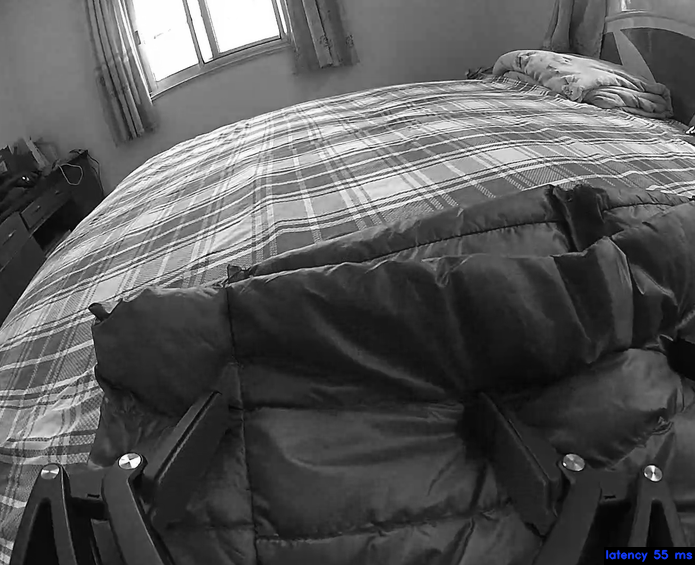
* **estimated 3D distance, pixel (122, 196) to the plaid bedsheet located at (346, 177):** 24 in.
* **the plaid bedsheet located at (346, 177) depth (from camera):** 14 in.
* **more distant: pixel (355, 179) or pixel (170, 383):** Pixel (355, 179).
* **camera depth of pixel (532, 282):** 4 in.
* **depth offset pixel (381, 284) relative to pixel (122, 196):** -19 in.
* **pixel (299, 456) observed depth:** 4 in.
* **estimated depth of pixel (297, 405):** 5 in.
